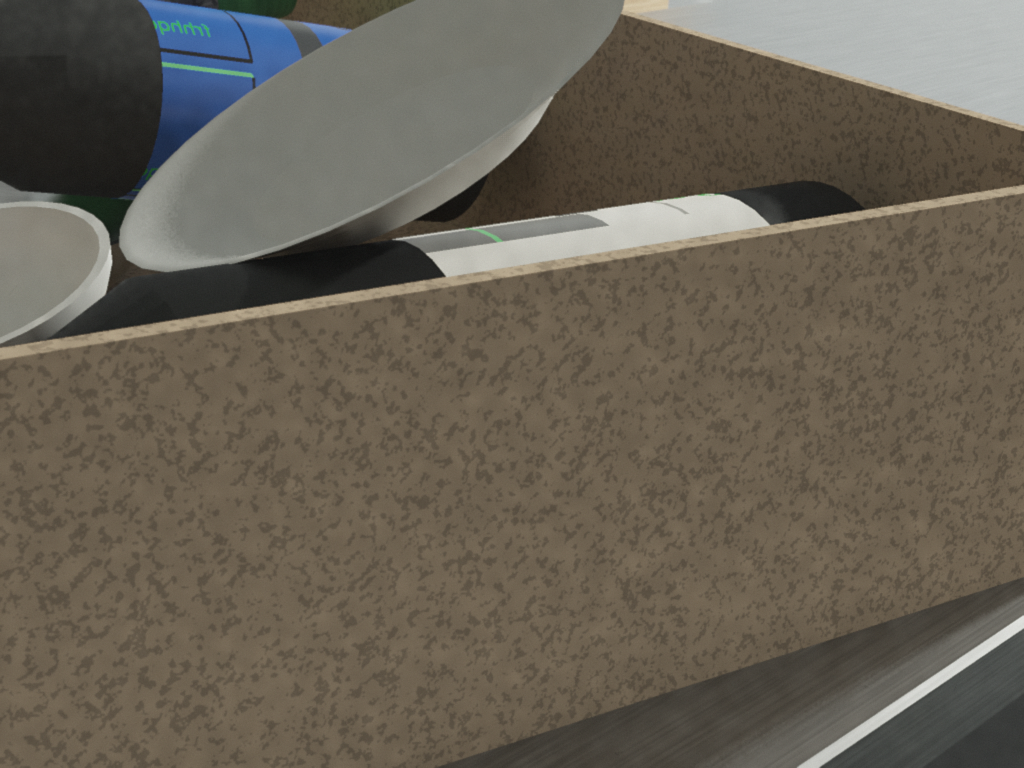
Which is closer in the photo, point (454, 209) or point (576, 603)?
point (576, 603)

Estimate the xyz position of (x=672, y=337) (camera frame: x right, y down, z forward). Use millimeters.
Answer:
(37, -11, 406)

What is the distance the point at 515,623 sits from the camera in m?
0.410

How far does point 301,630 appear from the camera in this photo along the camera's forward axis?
0.377 metres

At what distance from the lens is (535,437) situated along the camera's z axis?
394 mm

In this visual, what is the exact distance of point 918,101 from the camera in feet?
1.824

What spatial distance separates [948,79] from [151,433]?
94.6cm

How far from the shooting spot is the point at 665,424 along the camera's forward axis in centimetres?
41.4

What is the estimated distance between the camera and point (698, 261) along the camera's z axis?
40.3 cm

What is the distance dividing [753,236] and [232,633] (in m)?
0.151

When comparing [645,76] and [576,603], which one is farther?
[645,76]

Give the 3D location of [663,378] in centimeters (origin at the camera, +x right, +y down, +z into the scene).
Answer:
(3.6, -0.1, 40.9)

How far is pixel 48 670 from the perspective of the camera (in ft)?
1.136

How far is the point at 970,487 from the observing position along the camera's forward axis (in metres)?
0.486

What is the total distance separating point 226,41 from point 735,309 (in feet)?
1.009

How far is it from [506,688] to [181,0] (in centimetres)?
42.5

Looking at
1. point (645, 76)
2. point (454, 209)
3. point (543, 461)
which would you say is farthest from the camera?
point (454, 209)
